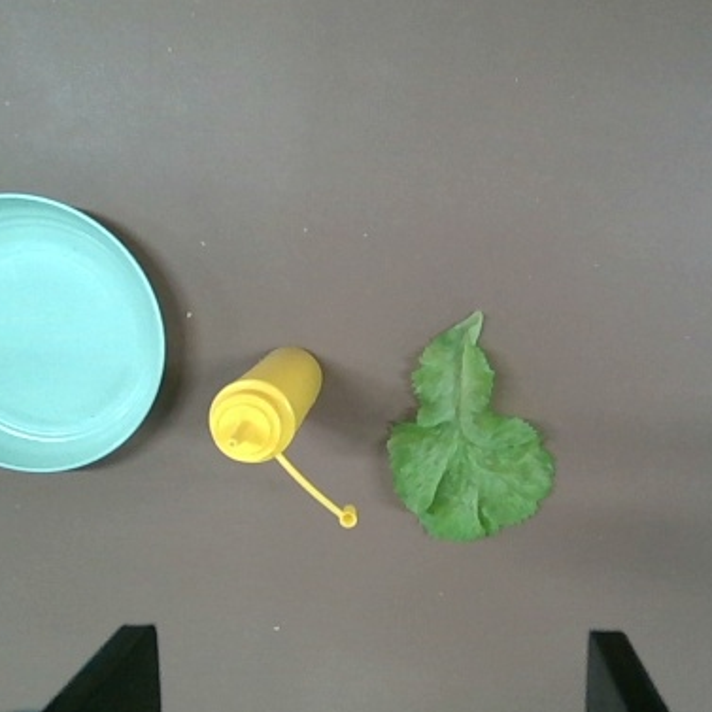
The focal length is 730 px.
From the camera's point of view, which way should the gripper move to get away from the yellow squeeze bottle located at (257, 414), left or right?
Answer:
Right.
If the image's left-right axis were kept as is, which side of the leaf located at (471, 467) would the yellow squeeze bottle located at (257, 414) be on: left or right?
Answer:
Left.
